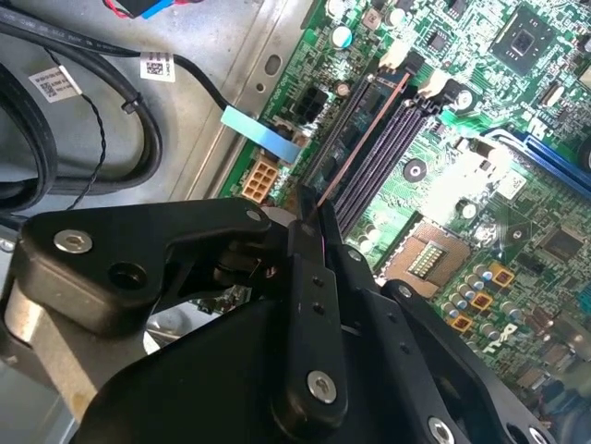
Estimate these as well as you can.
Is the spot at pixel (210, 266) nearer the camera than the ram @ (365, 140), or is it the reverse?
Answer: the spot at pixel (210, 266)
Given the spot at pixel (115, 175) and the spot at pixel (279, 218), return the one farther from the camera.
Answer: the spot at pixel (115, 175)
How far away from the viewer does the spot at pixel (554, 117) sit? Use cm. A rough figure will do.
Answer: approx. 18 cm
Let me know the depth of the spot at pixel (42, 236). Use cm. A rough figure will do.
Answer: approx. 7 cm
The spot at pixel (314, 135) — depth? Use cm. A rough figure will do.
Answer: approx. 17 cm
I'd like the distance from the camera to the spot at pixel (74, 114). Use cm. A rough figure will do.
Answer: approx. 17 cm
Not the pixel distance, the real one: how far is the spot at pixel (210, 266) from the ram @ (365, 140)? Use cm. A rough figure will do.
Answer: approx. 10 cm
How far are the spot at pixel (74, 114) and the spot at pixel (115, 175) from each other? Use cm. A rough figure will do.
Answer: approx. 3 cm
